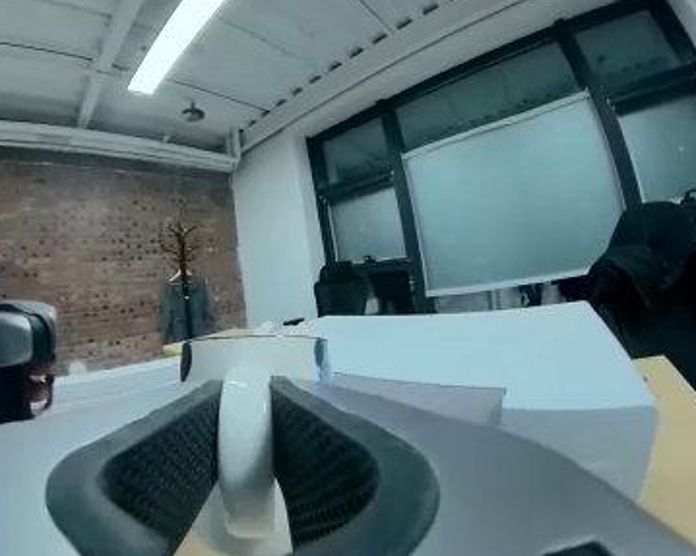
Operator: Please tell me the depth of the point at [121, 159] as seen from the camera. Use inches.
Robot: Around 89.6 inches.
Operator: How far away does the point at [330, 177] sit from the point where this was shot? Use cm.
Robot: Around 326.8 centimetres.
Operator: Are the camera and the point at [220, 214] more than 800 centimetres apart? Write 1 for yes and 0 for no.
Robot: 0
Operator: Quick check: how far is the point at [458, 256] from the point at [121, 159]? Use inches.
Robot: Around 136.4 inches.
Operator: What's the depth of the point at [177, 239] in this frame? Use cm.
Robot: Around 258.5 centimetres.
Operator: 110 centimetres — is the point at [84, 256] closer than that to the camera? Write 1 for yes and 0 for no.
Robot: 0
